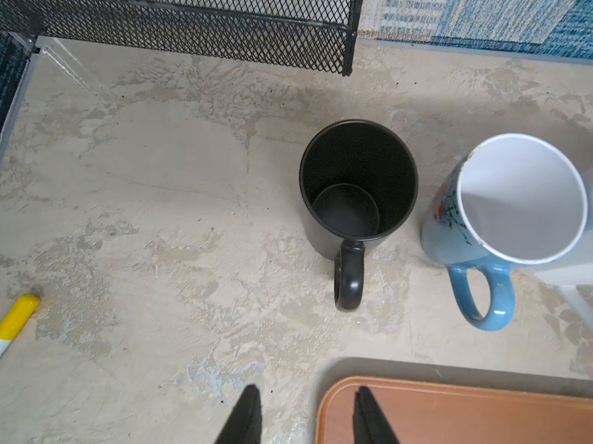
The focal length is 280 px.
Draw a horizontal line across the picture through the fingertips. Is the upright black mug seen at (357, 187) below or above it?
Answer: In the picture, the upright black mug seen at (357, 187) is above the fingertips.
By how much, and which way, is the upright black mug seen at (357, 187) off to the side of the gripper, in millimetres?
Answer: 44 millimetres to the right.
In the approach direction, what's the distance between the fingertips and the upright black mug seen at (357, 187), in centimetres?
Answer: It's 21.3 centimetres.
